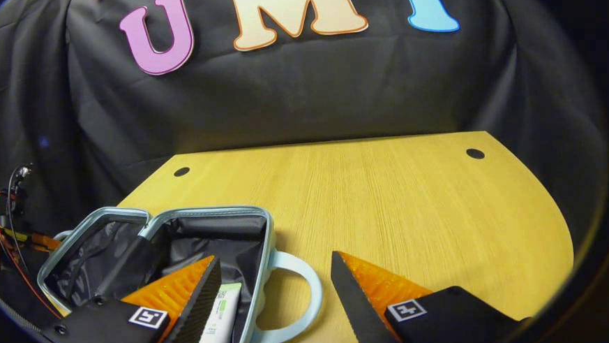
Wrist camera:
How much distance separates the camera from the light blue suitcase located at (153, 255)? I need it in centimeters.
30.2 cm
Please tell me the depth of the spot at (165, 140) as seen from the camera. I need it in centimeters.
66.8 cm
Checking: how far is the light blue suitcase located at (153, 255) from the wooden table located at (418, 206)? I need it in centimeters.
50.7 cm
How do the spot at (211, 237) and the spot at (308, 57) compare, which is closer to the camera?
the spot at (211, 237)
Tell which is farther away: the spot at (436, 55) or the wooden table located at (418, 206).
the spot at (436, 55)
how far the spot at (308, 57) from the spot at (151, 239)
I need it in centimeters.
60.6 cm
